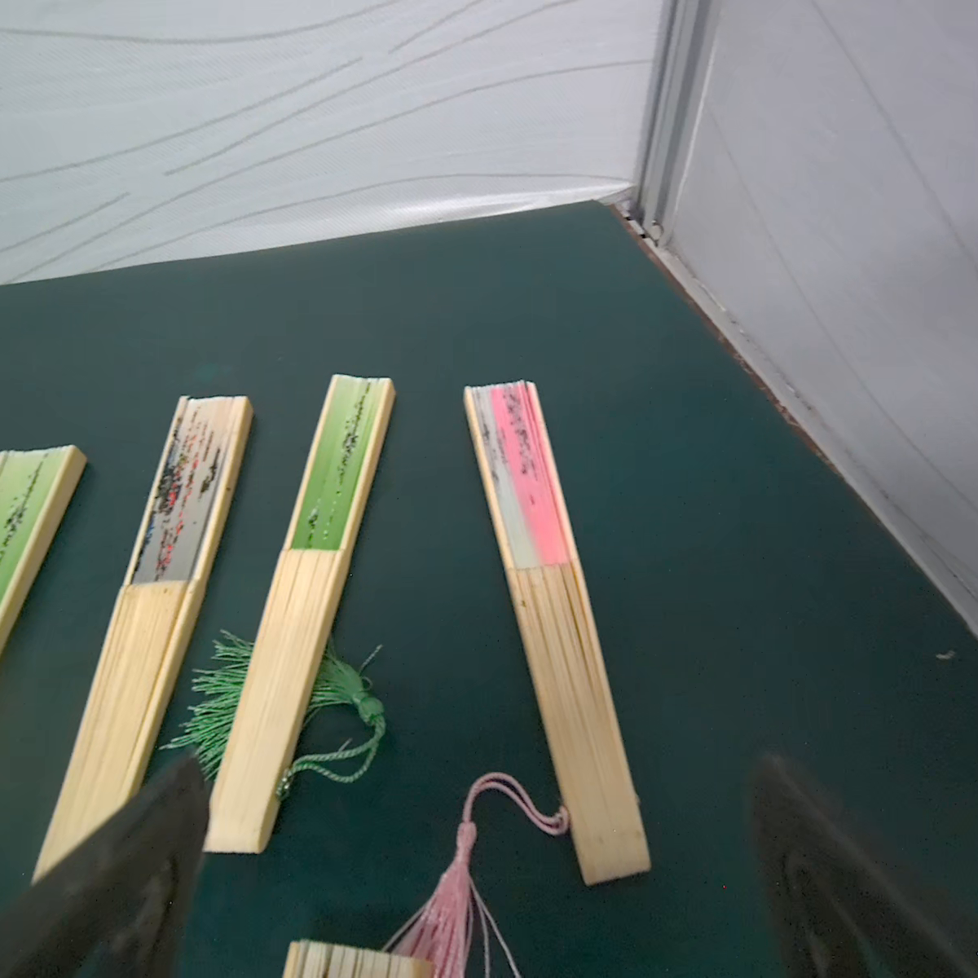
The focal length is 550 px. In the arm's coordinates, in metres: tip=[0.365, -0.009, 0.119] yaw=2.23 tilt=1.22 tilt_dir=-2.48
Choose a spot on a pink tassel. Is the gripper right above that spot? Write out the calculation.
Pink tassel: at (433, 939)
Spot straight below the gripper: (463, 902)
Error right in the image: about -0.009 m
Error up in the image: about -0.008 m
Image right, in the arm's axes = (cos(yaw), sin(yaw)) = (cos(2.23), sin(2.23)) = (-0.612, 0.790)
Image up, in the arm's axes = (-sin(yaw), cos(yaw)) = (-0.790, -0.612)
Move = error right * image right + error up * image up = -0.009 * (-0.612, 0.790) + (-0.008) * (-0.790, -0.612) = (0.012, -0.002) m
Goal = tip + move = (0.365, -0.009) + (0.012, -0.002) = (0.377, -0.011) m
Distance to move = sqrt(0.012^2 + (-0.002)^2) = 0.012 m
Lined up (within 0.02 m)? 0.012 < 0.02, so yes
